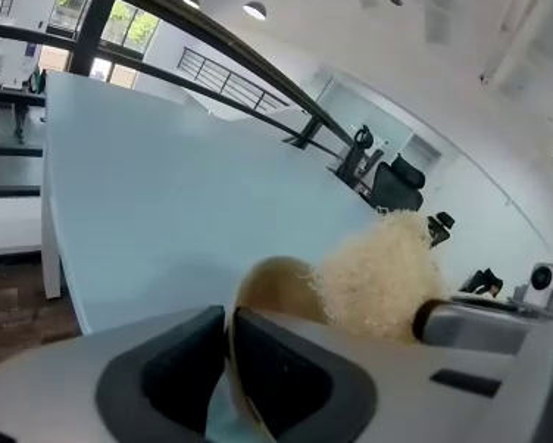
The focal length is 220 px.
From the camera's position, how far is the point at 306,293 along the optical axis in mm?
146

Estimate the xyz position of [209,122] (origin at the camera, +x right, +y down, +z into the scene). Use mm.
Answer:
(-146, -224, 456)

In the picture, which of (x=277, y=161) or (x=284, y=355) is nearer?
(x=284, y=355)

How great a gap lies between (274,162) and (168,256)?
1.314 ft

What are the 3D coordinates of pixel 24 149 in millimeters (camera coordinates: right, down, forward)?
(-810, -228, 417)

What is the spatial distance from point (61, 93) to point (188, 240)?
0.315 m

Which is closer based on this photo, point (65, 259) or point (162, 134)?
point (65, 259)

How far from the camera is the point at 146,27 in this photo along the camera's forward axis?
11.737 ft

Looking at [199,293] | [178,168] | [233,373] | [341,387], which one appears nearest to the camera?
[341,387]

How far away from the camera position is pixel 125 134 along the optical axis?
0.227 metres

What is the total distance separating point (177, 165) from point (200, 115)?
0.287 metres

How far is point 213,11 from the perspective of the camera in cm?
421.1

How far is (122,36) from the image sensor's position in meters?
3.377

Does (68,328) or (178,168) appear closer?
(178,168)

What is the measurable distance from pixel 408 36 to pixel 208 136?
405.2 cm

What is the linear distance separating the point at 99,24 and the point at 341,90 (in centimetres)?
546.4

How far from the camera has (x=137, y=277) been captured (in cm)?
11.9

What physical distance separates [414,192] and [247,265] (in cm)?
180.6

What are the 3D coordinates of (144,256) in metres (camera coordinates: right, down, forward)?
(-0.088, 0.026, 0.134)

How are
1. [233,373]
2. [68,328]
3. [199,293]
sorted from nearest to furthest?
[233,373] < [199,293] < [68,328]

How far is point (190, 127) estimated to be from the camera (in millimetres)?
375

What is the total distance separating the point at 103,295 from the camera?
0.319 feet

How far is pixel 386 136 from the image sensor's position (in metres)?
4.625
